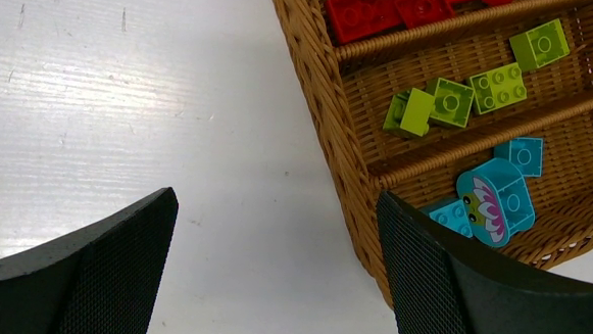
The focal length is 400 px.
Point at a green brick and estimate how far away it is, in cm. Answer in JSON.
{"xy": [540, 46], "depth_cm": 33.3}
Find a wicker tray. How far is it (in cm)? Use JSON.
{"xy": [429, 158], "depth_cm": 26.9}
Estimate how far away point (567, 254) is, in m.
0.30
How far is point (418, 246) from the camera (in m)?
0.10
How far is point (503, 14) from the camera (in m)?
0.28
